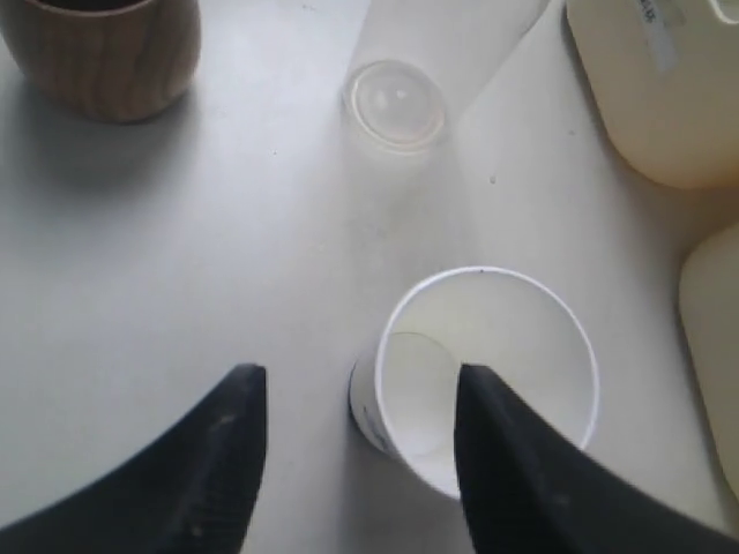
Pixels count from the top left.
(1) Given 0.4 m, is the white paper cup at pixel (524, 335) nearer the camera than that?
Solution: yes
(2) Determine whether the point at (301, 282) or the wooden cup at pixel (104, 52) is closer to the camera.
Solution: the wooden cup at pixel (104, 52)
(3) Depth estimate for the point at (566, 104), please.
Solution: approximately 0.33 m
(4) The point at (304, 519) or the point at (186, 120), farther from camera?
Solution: the point at (186, 120)
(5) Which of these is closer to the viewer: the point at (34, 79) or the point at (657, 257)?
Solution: the point at (34, 79)
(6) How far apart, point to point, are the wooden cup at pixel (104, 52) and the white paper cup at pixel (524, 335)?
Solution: approximately 0.18 m
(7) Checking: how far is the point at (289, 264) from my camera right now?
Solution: approximately 0.26 m
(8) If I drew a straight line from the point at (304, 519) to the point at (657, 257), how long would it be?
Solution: approximately 0.23 m
